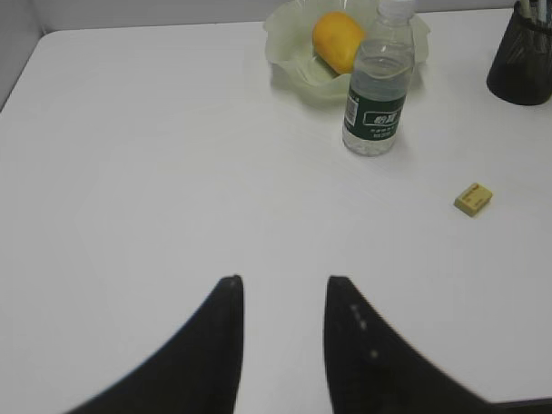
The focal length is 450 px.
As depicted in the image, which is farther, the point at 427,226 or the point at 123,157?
the point at 123,157

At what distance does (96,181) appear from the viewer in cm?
47.1

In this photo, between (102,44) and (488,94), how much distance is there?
20.92 inches

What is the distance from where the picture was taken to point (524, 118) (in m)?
0.53

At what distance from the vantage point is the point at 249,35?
0.65 metres

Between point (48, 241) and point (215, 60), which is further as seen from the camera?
point (215, 60)

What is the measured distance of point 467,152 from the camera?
49.4cm

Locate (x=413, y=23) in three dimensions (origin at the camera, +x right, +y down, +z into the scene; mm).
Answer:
(177, -237, 573)

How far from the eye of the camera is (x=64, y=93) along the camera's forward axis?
0.57m

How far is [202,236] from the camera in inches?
16.74

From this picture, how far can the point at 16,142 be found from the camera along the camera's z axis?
0.51 metres

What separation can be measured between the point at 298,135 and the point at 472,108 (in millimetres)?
217

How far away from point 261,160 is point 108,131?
0.613 ft

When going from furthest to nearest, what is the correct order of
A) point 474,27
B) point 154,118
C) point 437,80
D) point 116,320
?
point 474,27
point 437,80
point 154,118
point 116,320

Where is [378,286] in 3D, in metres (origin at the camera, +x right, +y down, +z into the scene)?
(0.088, 0.069, 0.391)

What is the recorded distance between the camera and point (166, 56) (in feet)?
2.03

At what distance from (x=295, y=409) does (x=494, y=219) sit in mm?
261

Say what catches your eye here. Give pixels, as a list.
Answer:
- water bottle [378,88]
